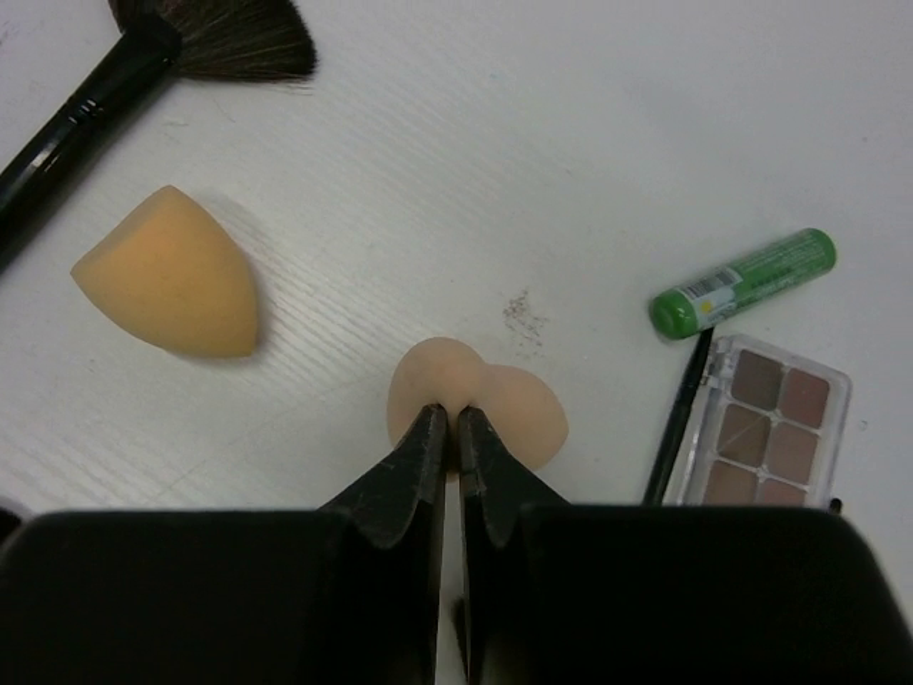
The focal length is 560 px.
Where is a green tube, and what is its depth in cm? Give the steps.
Position in the image: (742, 281)
Edges: (732, 260), (752, 304)
Apparent span = √((752 − 732)² + (304 − 260)²) = 48 px
Actual span ≈ 1.7 cm
Depth = focal length × actual span / apparent span = 560 × 1.7 / 48 = 19.8 cm
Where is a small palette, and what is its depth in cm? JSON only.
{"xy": [756, 435], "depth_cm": 20.4}
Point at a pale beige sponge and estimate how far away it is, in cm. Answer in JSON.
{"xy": [478, 400], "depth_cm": 15.3}
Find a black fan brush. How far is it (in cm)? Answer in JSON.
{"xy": [214, 36], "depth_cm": 18.5}
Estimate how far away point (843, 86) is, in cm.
22.9
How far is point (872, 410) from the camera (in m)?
0.22
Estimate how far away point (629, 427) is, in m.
0.20
